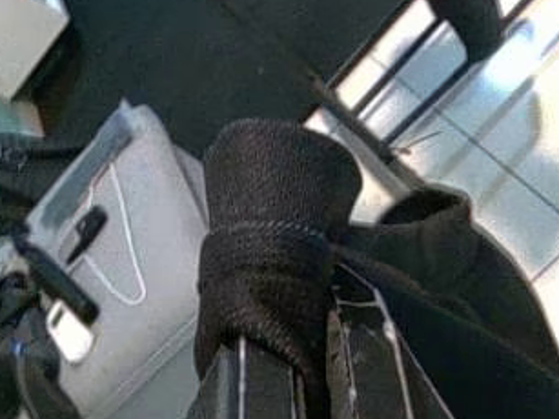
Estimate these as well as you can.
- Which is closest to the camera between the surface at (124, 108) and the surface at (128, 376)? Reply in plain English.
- The nearer one is the surface at (128, 376).
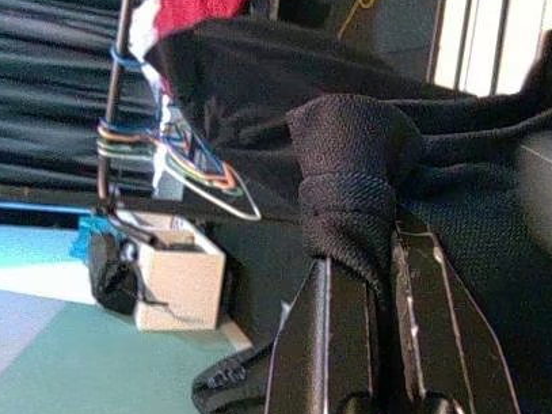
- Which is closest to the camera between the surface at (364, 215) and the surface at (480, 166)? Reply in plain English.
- The nearer one is the surface at (364, 215).
